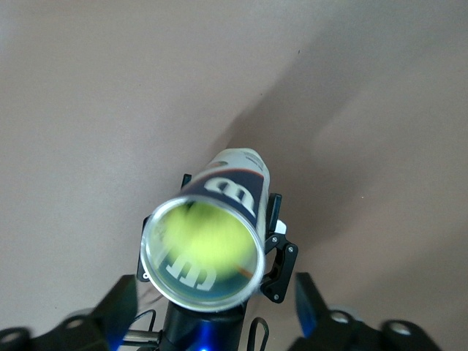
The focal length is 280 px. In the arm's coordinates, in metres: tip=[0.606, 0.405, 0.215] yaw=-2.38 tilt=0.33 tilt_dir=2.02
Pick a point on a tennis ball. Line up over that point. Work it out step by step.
Tennis ball: at (202, 232)
Spot straight below the gripper: (217, 279)
Error right in the image ~ -0.014 m
Error up in the image ~ 0.013 m
Image right, in the arm's axes = (cos(yaw), sin(yaw)) = (cos(-2.38), sin(-2.38)) = (-0.724, -0.690)
Image up, in the arm's axes = (-sin(yaw), cos(yaw)) = (0.690, -0.724)
Move = error right * image right + error up * image up = -0.014 * (-0.724, -0.690) + 0.013 * (0.690, -0.724) = (0.019, 0.000) m
Goal = tip + move = (0.606, 0.405) + (0.019, 0.000) = (0.625, 0.405) m
Distance to move = sqrt(0.019**2 + 0.000**2) = 0.019 m
Already lined up (within 0.02 m)? 0.019 < 0.02, so yes
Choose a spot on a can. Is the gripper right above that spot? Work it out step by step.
Can: at (232, 184)
Spot straight below the gripper: (217, 279)
Error right in the image ~ 0.006 m
Error up in the image ~ 0.041 m
Image right, in the arm's axes = (cos(yaw), sin(yaw)) = (cos(-2.38), sin(-2.38)) = (-0.724, -0.690)
Image up, in the arm's axes = (-sin(yaw), cos(yaw)) = (0.690, -0.724)
Move = error right * image right + error up * image up = 0.006 * (-0.724, -0.690) + 0.041 * (0.690, -0.724) = (0.024, -0.034) m
Goal = tip + move = (0.606, 0.405) + (0.024, -0.034) = (0.630, 0.371) m
Distance to move = sqrt(0.024**2 + (-0.034)**2) = 0.042 m
Lined up (within 0.02 m)? 0.042 >= 0.02, so no
